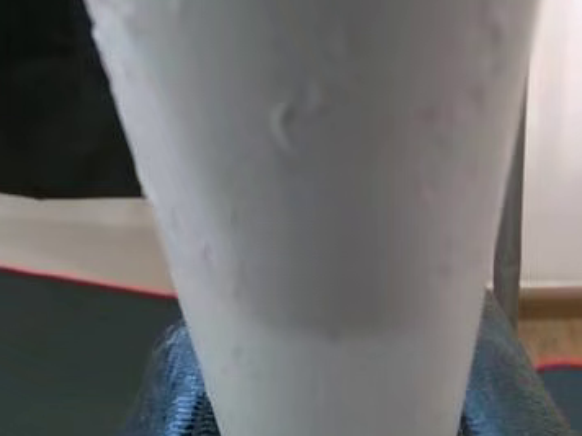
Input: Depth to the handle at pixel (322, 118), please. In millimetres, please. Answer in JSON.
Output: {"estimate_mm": 43}
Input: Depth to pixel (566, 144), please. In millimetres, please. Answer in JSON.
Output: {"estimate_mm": 755}
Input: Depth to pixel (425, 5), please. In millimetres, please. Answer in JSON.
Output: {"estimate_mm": 41}
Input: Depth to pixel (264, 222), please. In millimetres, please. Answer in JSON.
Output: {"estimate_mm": 48}
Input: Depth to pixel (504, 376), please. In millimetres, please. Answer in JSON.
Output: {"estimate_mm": 69}
